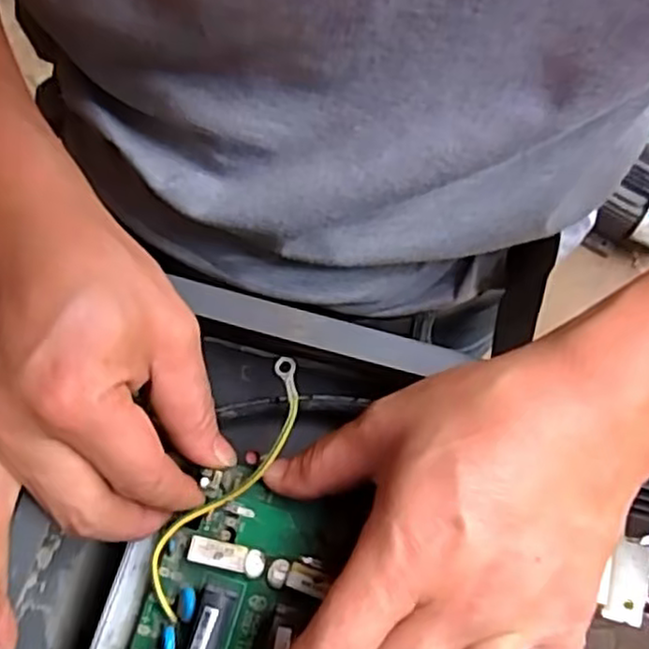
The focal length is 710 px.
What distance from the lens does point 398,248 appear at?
34.8 cm

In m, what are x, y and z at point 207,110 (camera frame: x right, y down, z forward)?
(-0.051, -0.090, 0.317)

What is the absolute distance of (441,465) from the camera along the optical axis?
21.2cm

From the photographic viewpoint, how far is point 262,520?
0.273m

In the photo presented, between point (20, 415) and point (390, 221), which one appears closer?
point (20, 415)

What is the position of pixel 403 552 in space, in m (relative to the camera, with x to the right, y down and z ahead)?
(0.023, 0.069, 0.204)

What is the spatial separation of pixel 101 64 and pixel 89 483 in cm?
18.4

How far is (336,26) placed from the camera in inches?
10.25

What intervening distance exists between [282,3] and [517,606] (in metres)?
0.208

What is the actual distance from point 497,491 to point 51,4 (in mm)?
242

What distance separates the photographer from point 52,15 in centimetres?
28.9

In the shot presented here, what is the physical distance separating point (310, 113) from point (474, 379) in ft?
0.465

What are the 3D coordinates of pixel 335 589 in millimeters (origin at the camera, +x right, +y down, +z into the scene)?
(3, 82, 207)

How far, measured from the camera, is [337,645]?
0.198 m

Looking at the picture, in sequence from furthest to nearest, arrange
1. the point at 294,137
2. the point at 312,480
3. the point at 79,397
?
1. the point at 294,137
2. the point at 312,480
3. the point at 79,397

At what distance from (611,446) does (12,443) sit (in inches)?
7.41

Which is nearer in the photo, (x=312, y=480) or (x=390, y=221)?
(x=312, y=480)

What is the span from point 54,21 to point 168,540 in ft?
0.690

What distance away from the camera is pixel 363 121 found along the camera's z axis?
0.299m

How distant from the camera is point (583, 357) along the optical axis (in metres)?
0.219

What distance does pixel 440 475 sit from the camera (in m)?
0.211

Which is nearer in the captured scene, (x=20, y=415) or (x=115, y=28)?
(x=20, y=415)

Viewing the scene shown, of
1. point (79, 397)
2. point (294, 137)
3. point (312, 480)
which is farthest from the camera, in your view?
point (294, 137)
